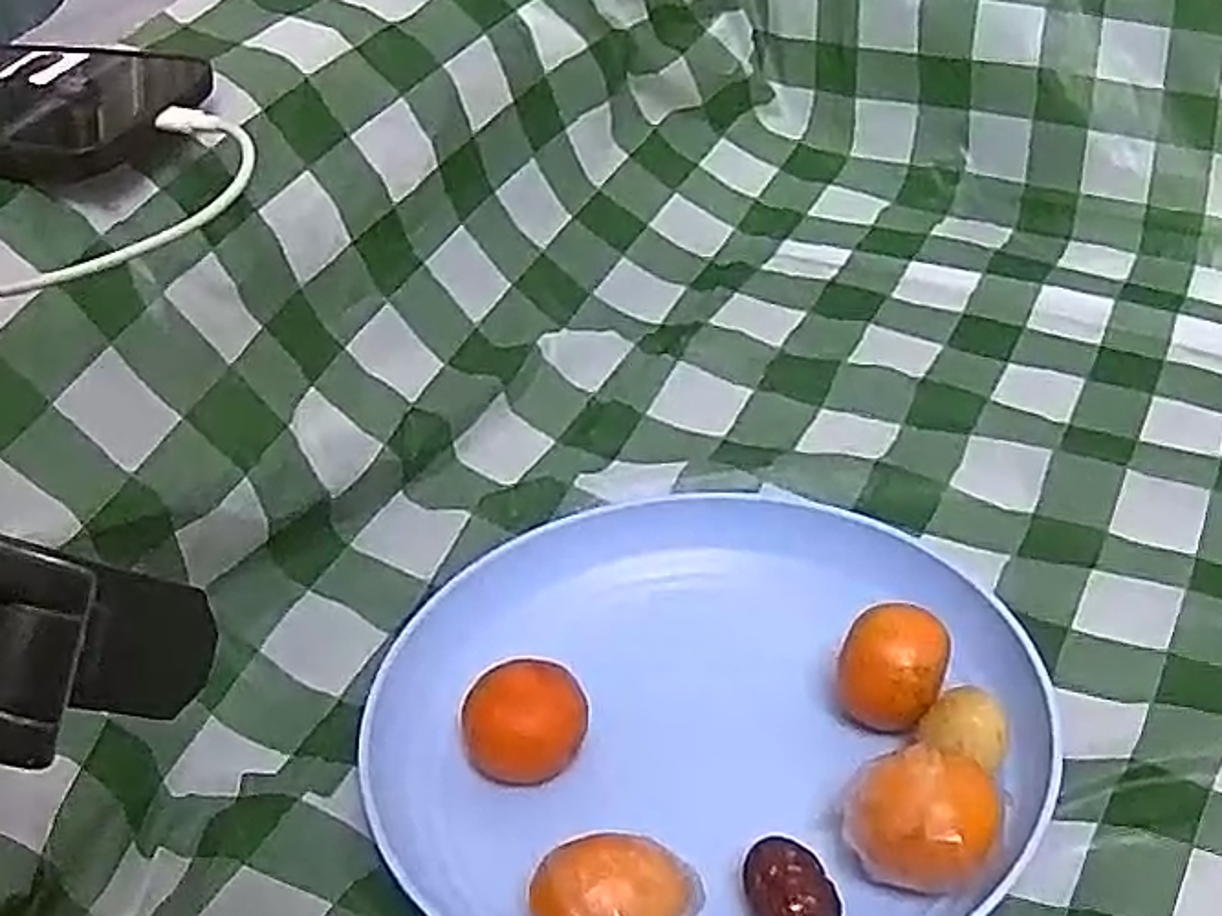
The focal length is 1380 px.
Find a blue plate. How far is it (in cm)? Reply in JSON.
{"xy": [706, 610], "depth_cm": 45.0}
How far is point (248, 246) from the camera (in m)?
0.434
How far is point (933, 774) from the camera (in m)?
0.363
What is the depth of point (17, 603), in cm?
11.5
